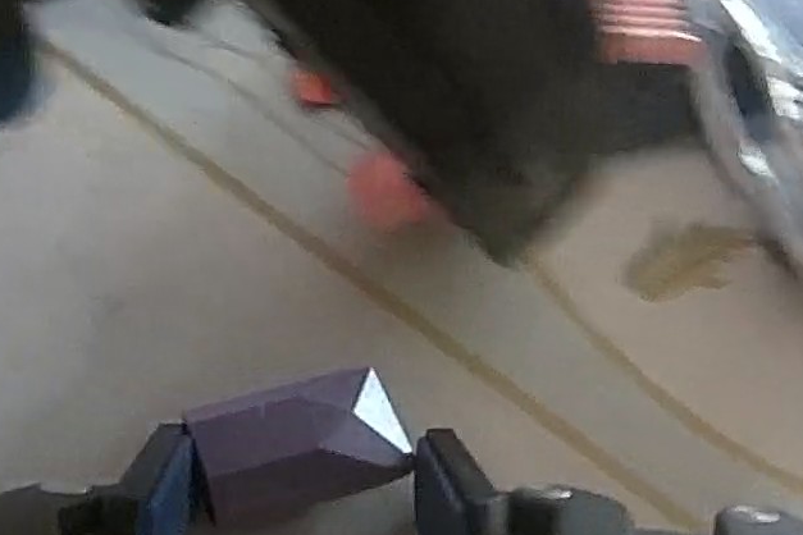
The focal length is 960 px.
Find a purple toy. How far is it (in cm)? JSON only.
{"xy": [283, 448], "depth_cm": 13.7}
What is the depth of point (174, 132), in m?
0.240
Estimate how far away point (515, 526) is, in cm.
10.3
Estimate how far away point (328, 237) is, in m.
0.220
